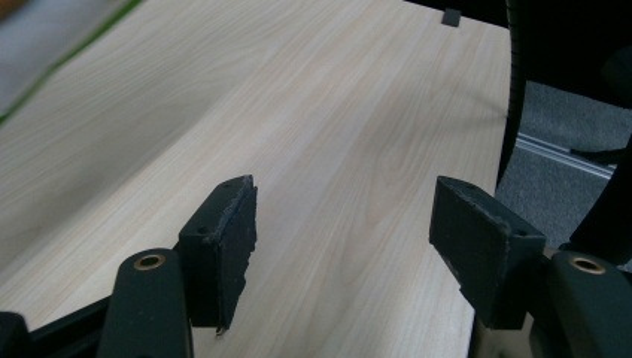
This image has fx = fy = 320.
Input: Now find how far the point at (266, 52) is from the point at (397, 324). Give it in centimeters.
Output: 26.8
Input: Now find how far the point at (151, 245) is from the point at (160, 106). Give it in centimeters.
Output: 12.6
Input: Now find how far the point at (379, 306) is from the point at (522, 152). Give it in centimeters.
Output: 120.4
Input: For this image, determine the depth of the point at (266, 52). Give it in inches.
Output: 12.6
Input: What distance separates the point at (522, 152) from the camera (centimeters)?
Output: 113.9
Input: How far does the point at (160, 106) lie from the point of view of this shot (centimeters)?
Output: 25.9
